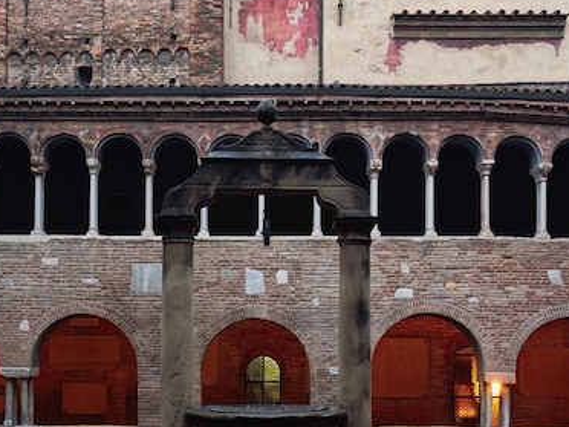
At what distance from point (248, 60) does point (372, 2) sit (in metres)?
3.71

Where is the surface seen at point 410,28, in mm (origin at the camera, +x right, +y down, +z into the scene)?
(3329, -4878, 27031)

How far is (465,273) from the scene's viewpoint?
21.7m

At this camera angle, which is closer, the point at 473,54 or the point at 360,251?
the point at 360,251

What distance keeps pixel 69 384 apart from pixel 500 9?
49.0 feet

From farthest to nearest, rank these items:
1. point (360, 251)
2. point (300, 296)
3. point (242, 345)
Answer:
1. point (242, 345)
2. point (300, 296)
3. point (360, 251)

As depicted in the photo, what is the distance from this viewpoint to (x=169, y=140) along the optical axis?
22.2 meters

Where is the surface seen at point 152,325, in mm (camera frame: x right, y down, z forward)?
(-2824, 2384, 21672)

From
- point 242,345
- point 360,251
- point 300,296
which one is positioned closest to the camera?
point 360,251

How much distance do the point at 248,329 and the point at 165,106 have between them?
664 cm

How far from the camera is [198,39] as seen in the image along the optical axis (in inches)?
1081

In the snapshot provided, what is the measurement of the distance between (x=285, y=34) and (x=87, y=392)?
10999 mm

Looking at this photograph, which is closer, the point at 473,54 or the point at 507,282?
the point at 507,282

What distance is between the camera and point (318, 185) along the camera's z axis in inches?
508

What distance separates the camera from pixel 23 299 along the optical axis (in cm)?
2174

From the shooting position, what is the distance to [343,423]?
1244cm

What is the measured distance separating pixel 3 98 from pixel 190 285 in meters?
10.9

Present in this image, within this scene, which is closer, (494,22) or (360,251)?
(360,251)

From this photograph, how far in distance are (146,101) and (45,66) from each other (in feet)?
23.3

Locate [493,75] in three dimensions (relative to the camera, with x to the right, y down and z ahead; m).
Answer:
(5.47, -3.60, 26.78)

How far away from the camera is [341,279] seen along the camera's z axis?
13.0 meters

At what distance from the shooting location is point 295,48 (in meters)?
28.1

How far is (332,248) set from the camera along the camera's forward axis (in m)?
21.8
